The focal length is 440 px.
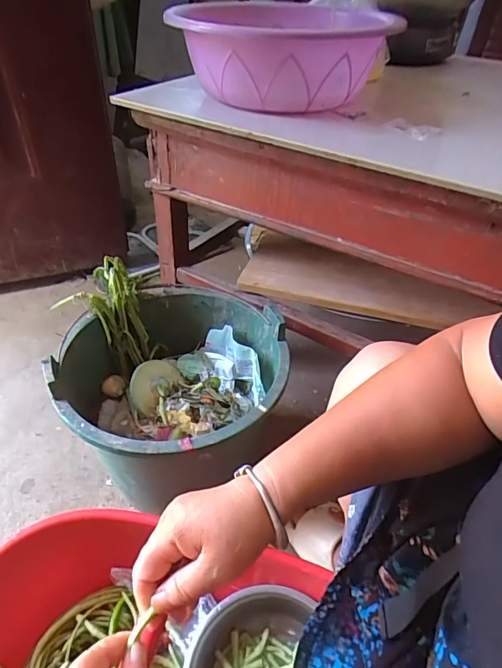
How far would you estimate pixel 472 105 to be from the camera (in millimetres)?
775

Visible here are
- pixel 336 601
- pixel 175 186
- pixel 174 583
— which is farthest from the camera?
pixel 175 186

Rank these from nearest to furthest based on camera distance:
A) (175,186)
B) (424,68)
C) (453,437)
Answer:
(453,437), (175,186), (424,68)

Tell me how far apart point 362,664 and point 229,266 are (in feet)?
3.877

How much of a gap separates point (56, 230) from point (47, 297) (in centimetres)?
20.2

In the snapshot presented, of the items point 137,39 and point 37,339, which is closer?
point 37,339

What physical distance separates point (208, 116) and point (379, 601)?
27.98 inches

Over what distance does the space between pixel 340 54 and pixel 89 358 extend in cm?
60.4

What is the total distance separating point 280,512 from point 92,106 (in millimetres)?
1124

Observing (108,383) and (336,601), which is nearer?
(336,601)

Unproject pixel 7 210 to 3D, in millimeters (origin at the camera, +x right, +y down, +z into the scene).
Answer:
(-631, -320, 1150)

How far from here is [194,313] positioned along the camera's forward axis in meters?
0.832

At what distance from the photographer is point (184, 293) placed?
2.690ft

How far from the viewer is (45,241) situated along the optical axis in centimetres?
125.8

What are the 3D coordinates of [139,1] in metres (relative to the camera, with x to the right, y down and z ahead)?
(-0.404, -1.207, 1.598)

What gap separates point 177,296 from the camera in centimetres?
81.7

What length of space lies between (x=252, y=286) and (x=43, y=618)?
595 millimetres

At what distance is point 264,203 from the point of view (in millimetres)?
675

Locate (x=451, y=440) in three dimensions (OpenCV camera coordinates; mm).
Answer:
(161, 86, 354)

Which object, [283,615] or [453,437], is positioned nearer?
[453,437]

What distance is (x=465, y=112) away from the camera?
767mm

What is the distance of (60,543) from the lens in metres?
0.598

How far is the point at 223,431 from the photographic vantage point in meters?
0.583
